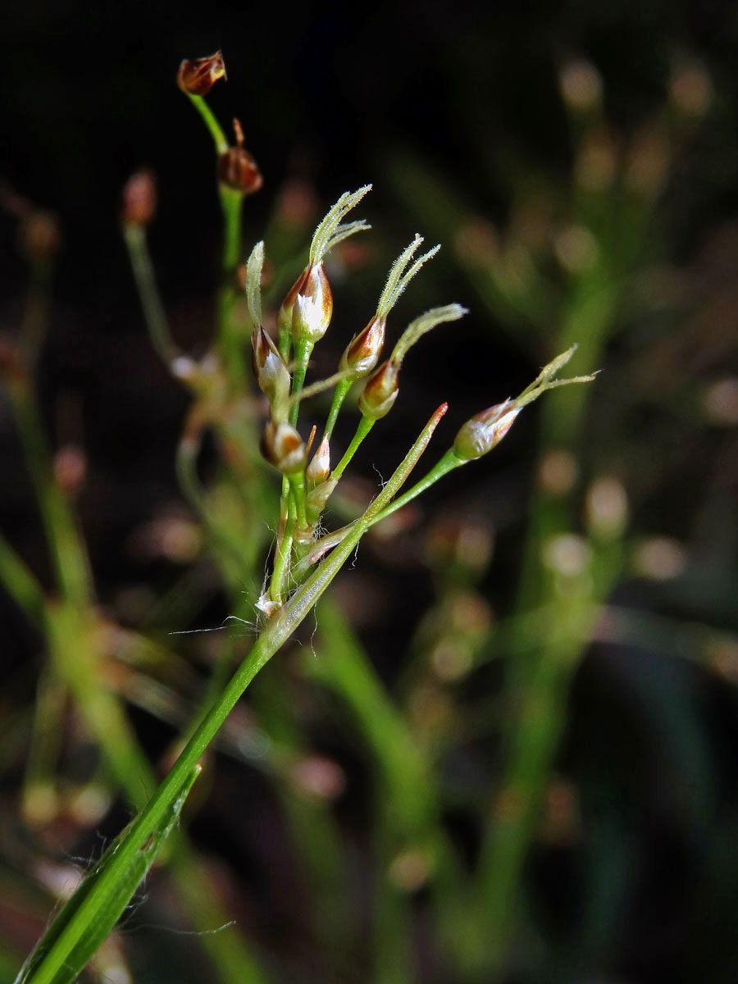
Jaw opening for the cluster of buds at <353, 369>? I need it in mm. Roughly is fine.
14 mm
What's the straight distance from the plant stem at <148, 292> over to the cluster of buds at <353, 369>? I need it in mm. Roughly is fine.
24 mm
